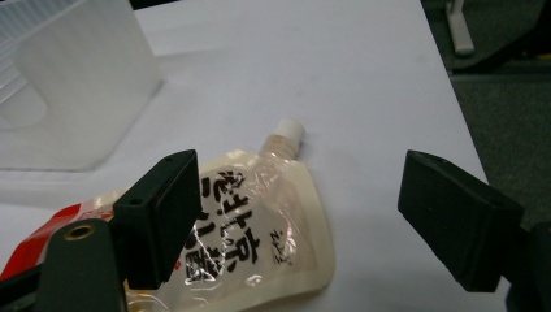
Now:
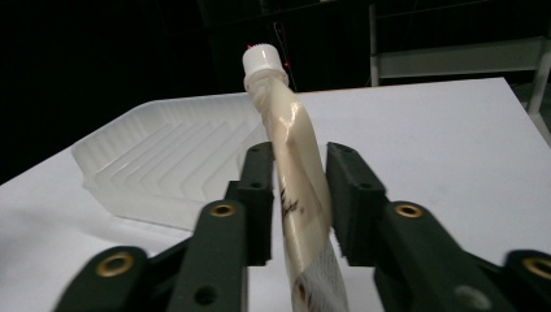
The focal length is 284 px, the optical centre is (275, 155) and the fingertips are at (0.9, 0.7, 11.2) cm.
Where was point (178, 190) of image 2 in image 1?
[1, 120]
